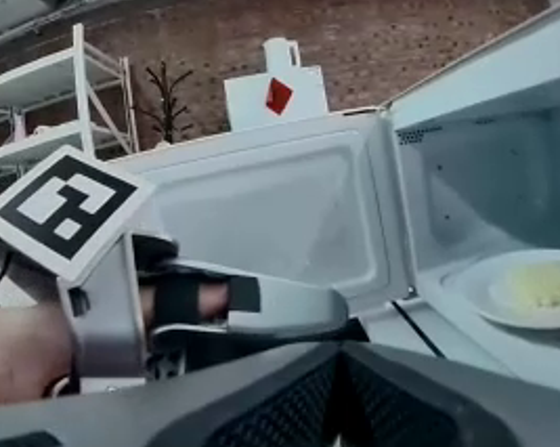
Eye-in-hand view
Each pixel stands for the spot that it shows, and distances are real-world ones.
the spot at (225, 257) → the spot at (91, 70) length: 5.9 feet
the spot at (91, 70) depth (from camera): 5.2 feet
line length the spot at (126, 97) to the spot at (110, 240): 6.9 feet
the spot at (126, 97) distance to camera: 6.1 feet
the spot at (223, 26) depth estimate: 6.2 feet
the spot at (63, 49)-the spot at (225, 257) closer to camera: The spot at (225, 257)
nearer item, the spot at (110, 240) vs the spot at (170, 30): The spot at (110, 240)
